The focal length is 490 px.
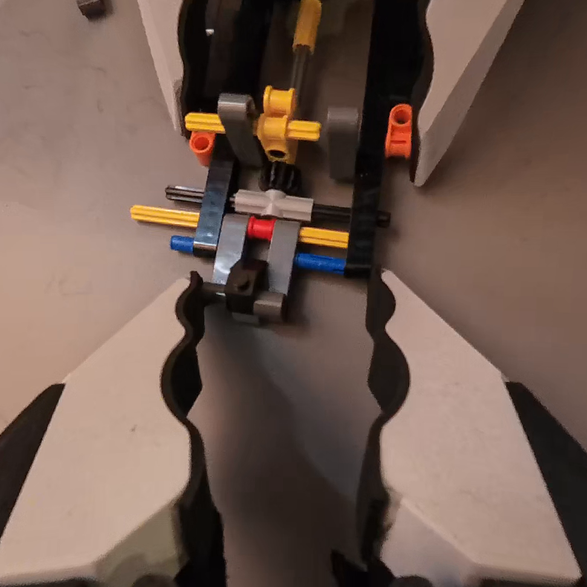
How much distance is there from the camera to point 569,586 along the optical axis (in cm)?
5.8

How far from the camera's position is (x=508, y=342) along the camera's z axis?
0.489 ft

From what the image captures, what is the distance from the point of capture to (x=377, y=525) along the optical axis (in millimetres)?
70

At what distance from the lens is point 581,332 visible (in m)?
0.149

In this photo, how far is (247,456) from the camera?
0.143m

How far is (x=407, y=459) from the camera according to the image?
74 millimetres

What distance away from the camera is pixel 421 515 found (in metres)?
0.065
